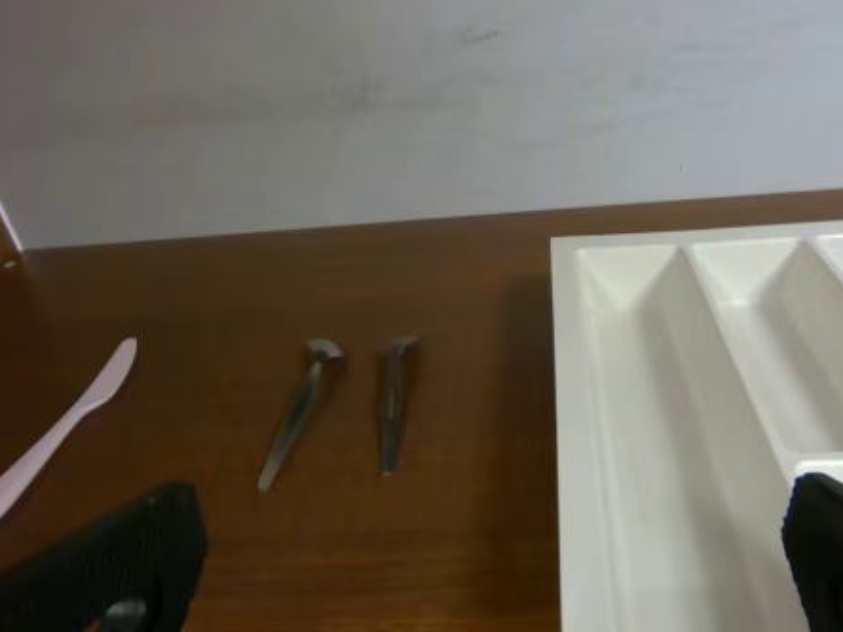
**Should the hand be moved left or right to match up with the knife @ <52, 435>? Reply in plain English.**
To reach the knife @ <52, 435>, the hand has to go left.

**how far do I still have to push forward to be even with the knife @ <52, 435>
Reply in plain English.**
Only counting the approach direction, the knife @ <52, 435> is forward of the fingertip plane by 23 centimeters.

